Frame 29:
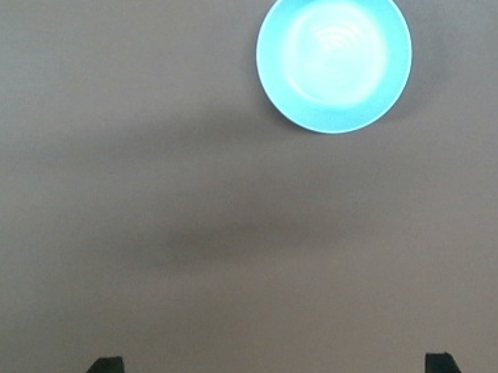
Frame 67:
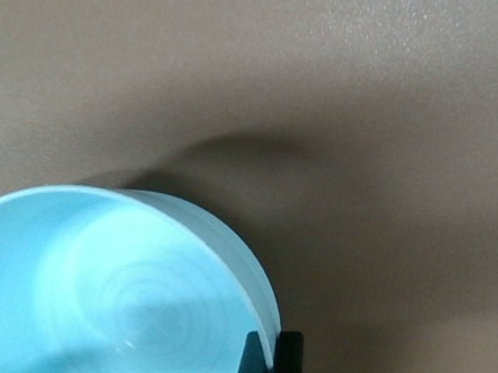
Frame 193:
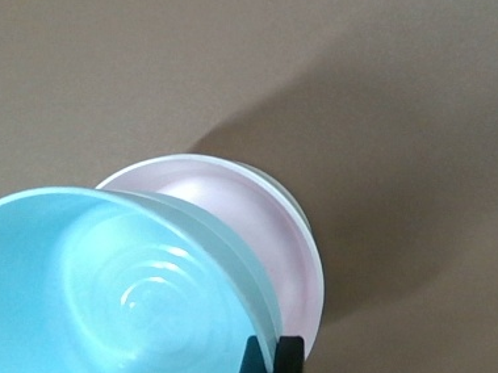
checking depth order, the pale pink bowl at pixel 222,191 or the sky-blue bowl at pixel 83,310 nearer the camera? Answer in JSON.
{"estimate": "sky-blue bowl"}

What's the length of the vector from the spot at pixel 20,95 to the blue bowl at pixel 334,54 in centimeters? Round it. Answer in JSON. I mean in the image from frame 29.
{"estimate_cm": 28}

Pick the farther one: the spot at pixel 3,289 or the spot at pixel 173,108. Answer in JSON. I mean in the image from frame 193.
{"estimate": "spot at pixel 173,108"}

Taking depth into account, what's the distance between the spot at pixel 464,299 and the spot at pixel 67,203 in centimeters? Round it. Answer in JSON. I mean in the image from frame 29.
{"estimate_cm": 39}

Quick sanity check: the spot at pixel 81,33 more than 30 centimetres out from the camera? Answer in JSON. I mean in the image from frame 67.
{"estimate": false}

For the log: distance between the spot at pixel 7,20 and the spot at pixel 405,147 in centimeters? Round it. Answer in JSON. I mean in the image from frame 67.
{"estimate_cm": 14}

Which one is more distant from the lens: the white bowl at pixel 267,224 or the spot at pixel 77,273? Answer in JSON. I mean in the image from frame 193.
{"estimate": "white bowl at pixel 267,224"}

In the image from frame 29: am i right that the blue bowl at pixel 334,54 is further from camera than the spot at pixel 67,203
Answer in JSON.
{"estimate": false}

